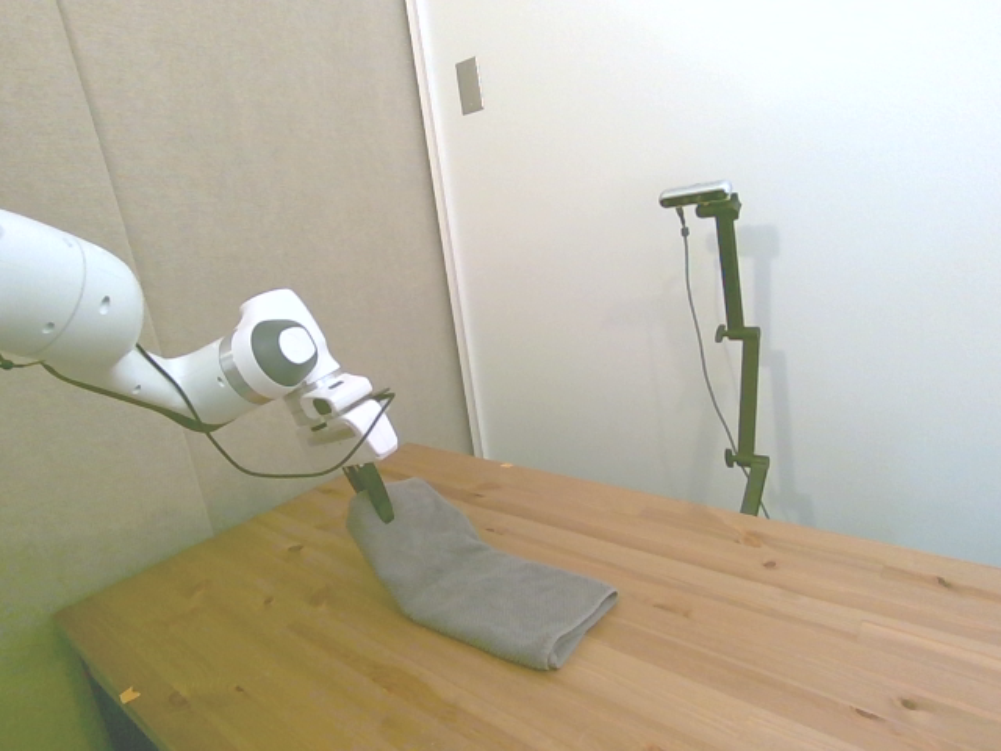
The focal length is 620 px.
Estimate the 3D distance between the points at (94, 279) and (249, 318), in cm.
24.7
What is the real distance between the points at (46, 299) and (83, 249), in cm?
6.1
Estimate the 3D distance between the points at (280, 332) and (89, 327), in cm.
23.1
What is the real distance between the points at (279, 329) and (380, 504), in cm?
28.8
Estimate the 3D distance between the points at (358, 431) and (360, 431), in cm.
0.3
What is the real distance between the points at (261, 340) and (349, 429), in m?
0.17
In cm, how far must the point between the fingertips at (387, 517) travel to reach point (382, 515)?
1.7
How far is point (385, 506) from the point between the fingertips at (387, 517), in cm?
2.2
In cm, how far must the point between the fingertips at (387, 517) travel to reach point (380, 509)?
2.4
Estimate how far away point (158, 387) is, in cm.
69.4
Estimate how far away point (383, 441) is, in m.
0.79
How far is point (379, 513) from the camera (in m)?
0.87
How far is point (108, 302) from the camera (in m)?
0.52
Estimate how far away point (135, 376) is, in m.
0.66
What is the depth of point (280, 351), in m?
0.72
